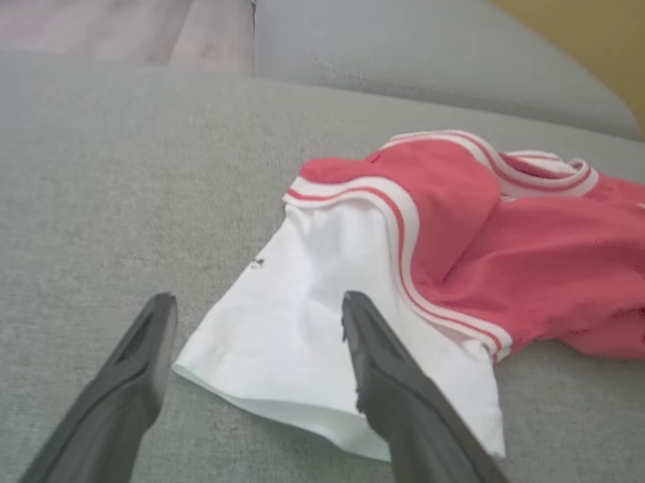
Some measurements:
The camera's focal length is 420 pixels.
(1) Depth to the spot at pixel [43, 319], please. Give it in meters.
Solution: Roughly 0.148 m from the viewpoint.
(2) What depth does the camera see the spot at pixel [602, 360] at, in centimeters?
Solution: About 21.0 cm from the camera.
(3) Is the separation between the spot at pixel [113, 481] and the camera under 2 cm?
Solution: no
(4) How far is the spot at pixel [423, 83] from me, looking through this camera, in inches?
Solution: 23.5 in, roughly.
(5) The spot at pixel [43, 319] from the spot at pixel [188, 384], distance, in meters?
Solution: It's about 0.065 m.
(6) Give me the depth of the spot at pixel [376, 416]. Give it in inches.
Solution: Roughly 3.3 in from the viewpoint.
